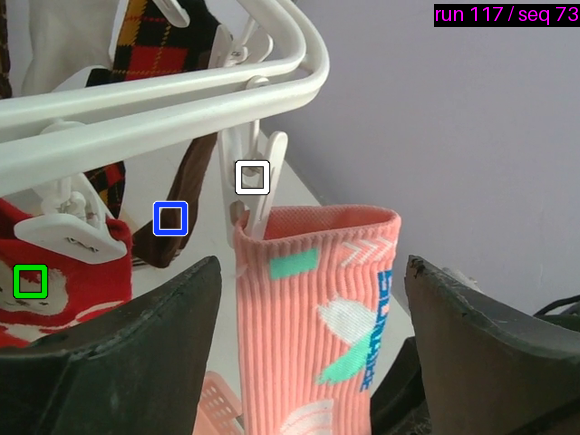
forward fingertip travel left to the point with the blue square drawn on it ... 101 millimetres
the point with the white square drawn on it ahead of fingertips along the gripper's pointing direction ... 33 millimetres
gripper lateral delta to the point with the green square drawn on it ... left by 102 millimetres
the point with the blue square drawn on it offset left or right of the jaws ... left by 105 millimetres
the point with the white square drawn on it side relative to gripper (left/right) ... left
